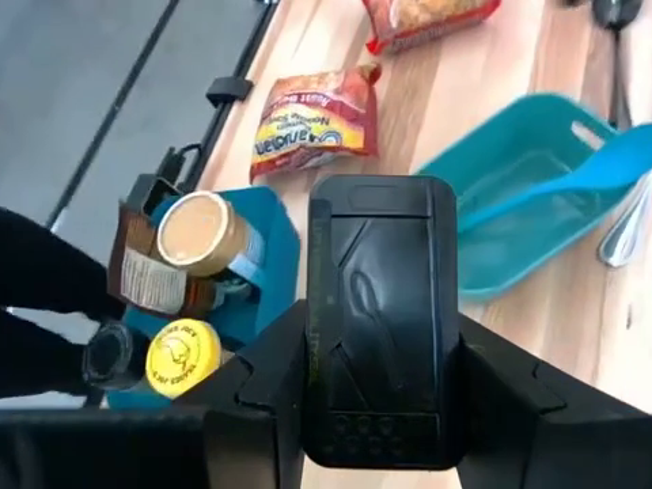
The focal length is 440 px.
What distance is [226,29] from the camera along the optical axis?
1970mm

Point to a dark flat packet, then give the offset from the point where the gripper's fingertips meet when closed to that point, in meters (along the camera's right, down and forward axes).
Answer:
[382,319], offset (-0.002, -0.005, -0.026)

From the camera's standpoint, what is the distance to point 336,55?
49.4 cm

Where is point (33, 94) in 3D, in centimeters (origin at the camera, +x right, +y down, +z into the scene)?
(-152.9, -78.4, 231.1)

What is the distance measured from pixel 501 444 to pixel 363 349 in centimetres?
2.7

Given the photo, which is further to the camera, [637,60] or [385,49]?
[385,49]

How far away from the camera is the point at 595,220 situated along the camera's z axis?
29.5 cm

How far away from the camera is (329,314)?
0.275ft

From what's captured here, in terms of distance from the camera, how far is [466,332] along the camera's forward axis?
0.086 meters

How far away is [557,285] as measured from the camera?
31.9 cm

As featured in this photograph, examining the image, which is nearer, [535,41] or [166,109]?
[535,41]

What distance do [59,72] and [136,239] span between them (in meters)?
2.503

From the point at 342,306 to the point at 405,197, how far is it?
0.083 ft

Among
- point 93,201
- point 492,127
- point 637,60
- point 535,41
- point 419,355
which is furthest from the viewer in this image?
point 93,201

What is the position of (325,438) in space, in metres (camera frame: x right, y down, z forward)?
(0.000, 0.035, 0.079)

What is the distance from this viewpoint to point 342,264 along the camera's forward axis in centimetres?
8.6

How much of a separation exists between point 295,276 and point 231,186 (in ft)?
0.456

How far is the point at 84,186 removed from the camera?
1.850 m
